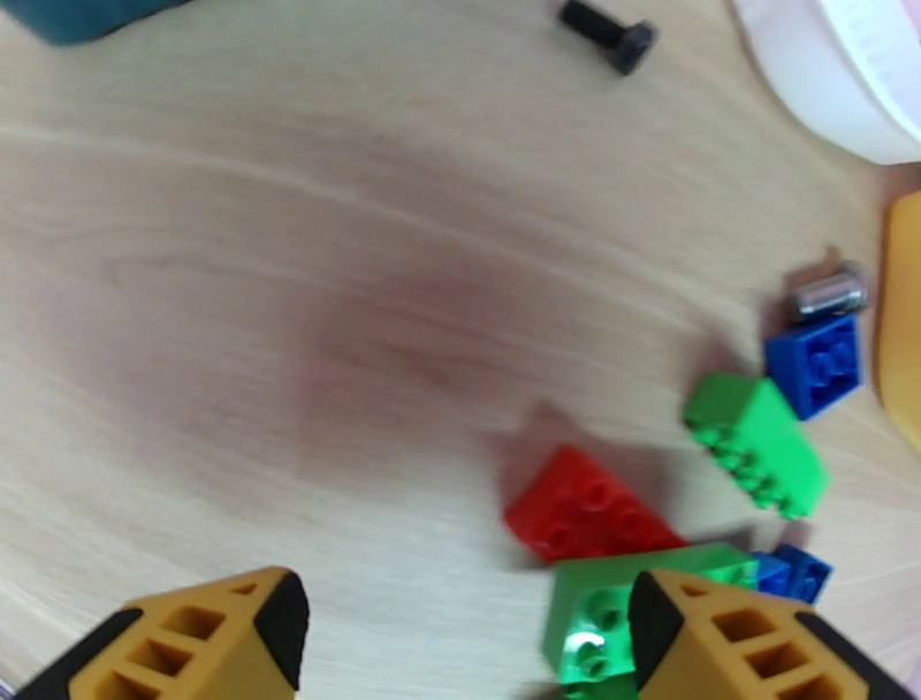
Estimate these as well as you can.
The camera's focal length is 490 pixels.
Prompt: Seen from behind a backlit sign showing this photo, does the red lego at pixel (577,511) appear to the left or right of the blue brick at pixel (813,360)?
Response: Right.

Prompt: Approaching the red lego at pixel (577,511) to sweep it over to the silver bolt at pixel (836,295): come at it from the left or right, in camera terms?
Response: Left.

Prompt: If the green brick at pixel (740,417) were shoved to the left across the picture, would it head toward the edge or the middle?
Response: The middle.

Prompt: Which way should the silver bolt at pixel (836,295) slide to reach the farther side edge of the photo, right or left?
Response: Left.

